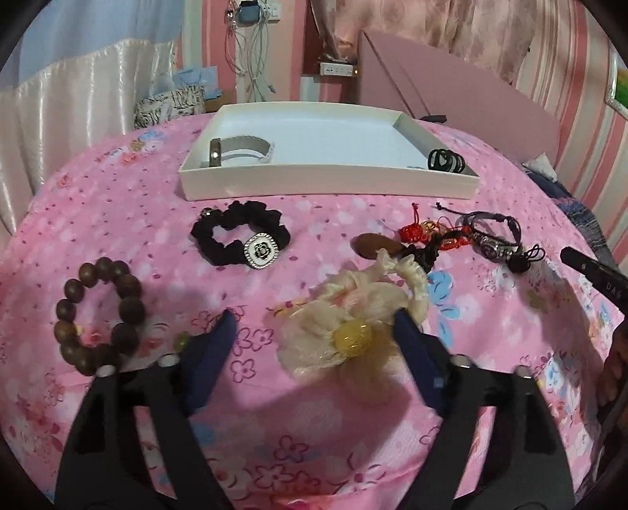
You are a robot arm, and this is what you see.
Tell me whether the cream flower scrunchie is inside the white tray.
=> No, the cream flower scrunchie is lying outside the tray.
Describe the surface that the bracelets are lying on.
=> They are lying on a pink fabric cover with a floral print.
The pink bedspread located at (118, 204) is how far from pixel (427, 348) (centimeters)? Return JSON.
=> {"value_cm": 29.3}
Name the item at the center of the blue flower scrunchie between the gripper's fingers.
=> The scrunchie is cream, with a yellow center.
